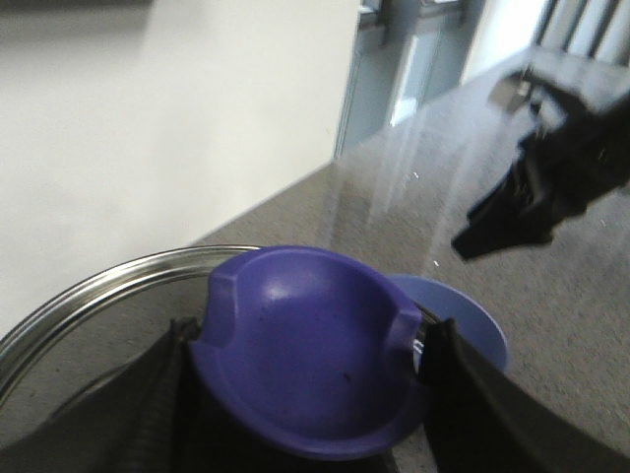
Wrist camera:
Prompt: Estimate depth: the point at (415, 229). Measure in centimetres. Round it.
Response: That's 69 centimetres.

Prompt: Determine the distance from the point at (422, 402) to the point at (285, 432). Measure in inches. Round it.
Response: About 1 inch.

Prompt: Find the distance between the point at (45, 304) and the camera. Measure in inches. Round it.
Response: 7 inches.

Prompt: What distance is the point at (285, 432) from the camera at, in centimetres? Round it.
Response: Looks like 10 centimetres.

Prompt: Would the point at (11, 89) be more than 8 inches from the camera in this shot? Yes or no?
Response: yes

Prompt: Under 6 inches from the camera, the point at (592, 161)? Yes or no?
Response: no

